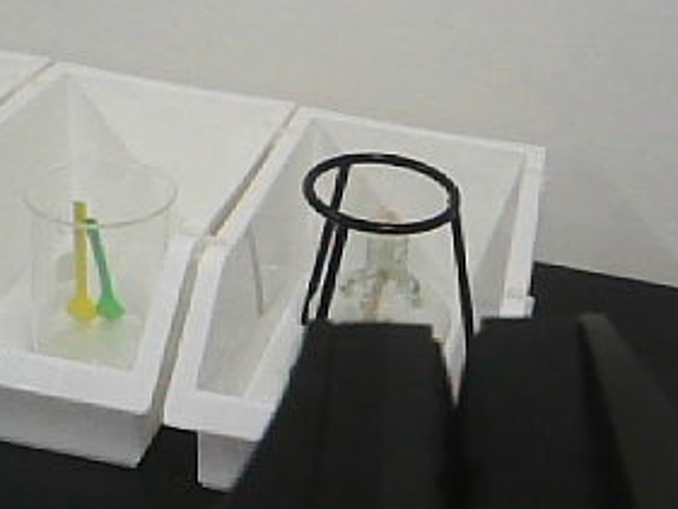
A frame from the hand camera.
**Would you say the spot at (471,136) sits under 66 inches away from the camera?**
Yes

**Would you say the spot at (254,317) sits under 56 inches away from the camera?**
Yes

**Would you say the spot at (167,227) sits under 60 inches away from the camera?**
Yes

